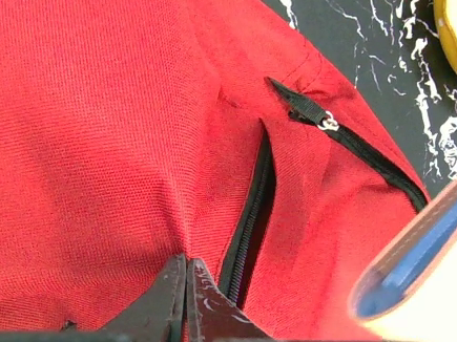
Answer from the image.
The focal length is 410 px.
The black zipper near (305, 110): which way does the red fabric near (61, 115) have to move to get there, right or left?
right

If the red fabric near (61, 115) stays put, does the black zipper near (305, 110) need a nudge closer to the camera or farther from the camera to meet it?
closer

